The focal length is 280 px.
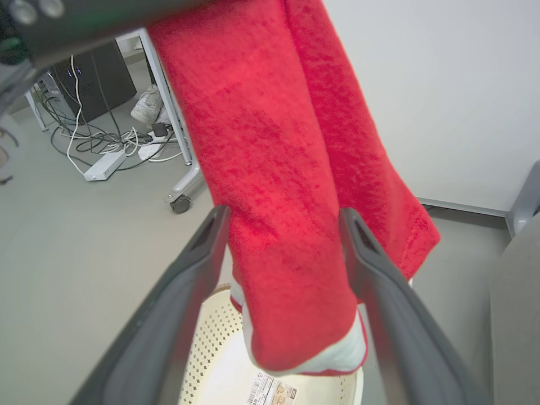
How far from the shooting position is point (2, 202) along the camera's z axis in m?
1.140

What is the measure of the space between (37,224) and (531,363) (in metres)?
1.316

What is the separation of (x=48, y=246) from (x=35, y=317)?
0.888ft

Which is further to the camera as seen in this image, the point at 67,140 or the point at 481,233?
the point at 67,140

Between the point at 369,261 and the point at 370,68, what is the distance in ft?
1.958

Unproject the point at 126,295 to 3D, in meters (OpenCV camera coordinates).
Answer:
(-0.359, 0.232, 0.702)

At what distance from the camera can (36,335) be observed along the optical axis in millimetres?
653

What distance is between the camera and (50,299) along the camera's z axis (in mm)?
726

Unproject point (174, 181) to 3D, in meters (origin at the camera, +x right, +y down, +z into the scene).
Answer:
(-0.365, -0.080, 1.064)

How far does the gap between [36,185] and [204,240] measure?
1.484m

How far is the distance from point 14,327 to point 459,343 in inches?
39.70

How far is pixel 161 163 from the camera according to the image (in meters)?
1.180

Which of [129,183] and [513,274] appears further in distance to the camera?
[129,183]

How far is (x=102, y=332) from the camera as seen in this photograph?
63.3cm

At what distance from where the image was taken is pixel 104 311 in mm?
675

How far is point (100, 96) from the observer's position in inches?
67.73

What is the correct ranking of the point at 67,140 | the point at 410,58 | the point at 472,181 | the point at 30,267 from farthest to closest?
the point at 67,140
the point at 30,267
the point at 472,181
the point at 410,58

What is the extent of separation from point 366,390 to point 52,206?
1193mm

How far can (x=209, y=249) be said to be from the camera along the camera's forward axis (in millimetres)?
85

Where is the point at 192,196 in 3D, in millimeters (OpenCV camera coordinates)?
(-272, -20, 974)

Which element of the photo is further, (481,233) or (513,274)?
(481,233)

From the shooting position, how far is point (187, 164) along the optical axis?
1137 mm

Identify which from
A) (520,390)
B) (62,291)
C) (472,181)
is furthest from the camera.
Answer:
(62,291)
